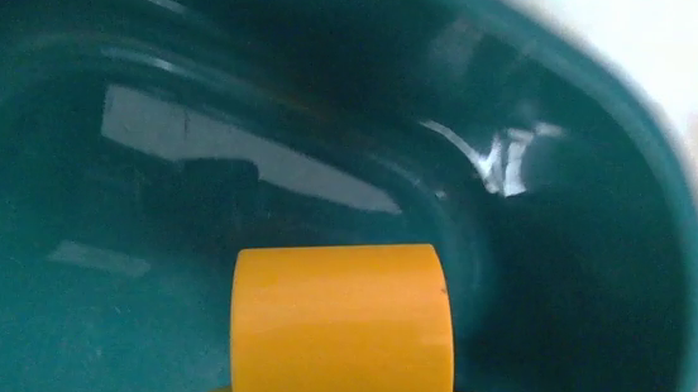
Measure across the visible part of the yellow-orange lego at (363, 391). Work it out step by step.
Actual span ≈ 3.1 cm
Edge pixels: (233, 391), (452, 391)
Span in pixels = 452 - 233 = 219 px
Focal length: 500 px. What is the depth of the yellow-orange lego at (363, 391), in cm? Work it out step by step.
Distance from the camera = focal length × actual span / span in pixels = 500 × 3.1 / 219 = 7.1 cm
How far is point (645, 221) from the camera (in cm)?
9.0
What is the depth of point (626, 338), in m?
0.100
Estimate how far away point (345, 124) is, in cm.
12.8
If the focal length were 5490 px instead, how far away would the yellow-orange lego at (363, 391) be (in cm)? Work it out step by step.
Distance from the camera = focal length × actual span / span in pixels = 5490 × 3.1 / 219 = 77.7 cm
